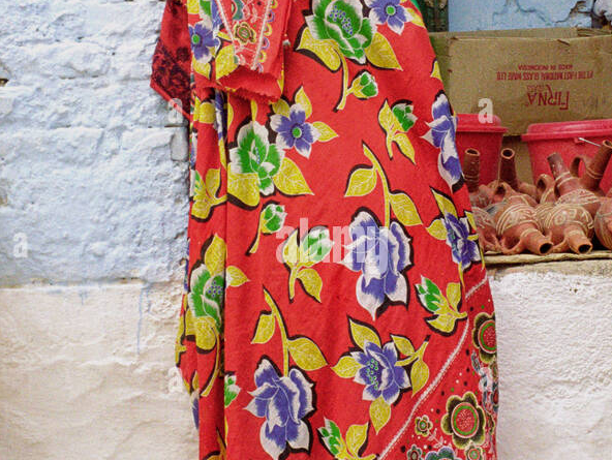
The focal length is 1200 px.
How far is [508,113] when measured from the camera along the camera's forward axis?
4248 millimetres

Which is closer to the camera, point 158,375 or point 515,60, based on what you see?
point 158,375

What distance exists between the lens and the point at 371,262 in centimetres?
278

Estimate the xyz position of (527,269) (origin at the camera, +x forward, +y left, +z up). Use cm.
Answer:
(309, -58, -10)

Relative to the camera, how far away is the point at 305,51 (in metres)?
2.86

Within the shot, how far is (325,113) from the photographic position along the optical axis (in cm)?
284

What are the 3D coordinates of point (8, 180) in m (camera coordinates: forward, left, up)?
(3.07, 0.76, 0.13)

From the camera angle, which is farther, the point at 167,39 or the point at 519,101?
the point at 519,101

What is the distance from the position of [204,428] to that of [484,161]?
143cm

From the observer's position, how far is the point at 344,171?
110 inches

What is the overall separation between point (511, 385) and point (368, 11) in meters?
1.02

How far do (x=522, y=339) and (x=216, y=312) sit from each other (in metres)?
0.81

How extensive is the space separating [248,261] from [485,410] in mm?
683

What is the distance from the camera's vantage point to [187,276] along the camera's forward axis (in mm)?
2954

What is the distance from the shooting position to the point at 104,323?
120 inches

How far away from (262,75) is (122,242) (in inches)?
23.8

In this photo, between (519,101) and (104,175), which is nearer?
(104,175)

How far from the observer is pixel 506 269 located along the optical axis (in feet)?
10.1

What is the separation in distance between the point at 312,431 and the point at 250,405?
0.52 feet

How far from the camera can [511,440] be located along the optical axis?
3.08 metres

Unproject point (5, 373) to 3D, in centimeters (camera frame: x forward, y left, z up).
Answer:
(303, 76, -36)
